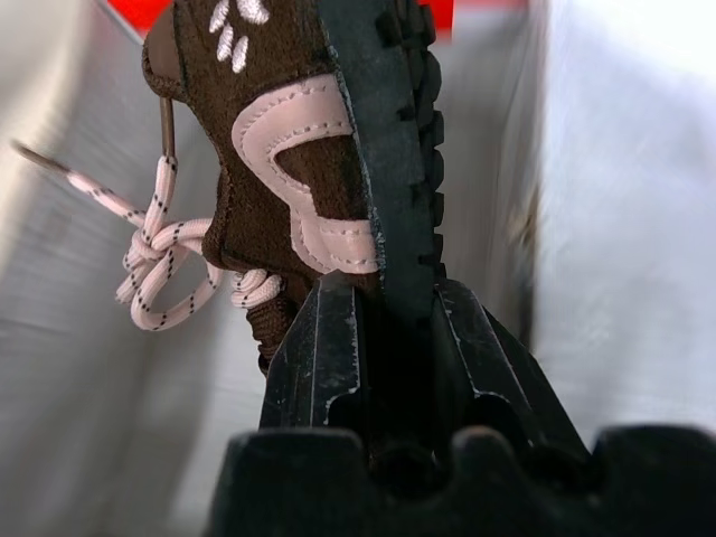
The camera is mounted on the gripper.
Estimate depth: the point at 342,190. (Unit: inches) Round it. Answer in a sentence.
The point at 342,190 lies at roughly 3in from the camera.
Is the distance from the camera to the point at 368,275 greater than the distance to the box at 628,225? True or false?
False.
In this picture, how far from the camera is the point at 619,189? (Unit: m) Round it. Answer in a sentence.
The point at 619,189 is at a depth of 0.16m.
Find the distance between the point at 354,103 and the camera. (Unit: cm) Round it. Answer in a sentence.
From the lens, the point at 354,103 is about 7cm away.
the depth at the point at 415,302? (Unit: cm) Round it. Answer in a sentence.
From where the picture was taken, the point at 415,302 is about 8cm away.
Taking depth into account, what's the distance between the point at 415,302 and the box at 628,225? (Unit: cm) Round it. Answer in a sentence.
The distance from the point at 415,302 to the box at 628,225 is 12cm.
